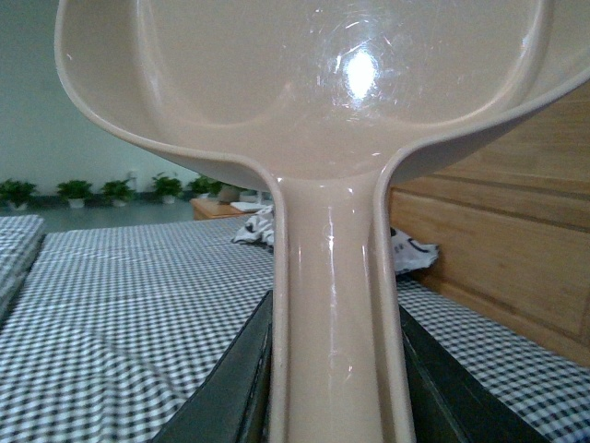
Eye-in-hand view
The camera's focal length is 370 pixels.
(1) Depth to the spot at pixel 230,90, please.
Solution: 176 mm
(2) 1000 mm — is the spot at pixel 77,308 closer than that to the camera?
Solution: Yes
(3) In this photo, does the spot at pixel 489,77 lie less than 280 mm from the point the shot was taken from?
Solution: Yes
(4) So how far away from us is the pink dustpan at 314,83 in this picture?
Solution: 167 mm
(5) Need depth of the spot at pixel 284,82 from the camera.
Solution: 171 mm
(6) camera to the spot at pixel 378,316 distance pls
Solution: 81 mm
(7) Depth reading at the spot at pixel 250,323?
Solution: 84 mm
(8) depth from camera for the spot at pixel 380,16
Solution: 167 mm
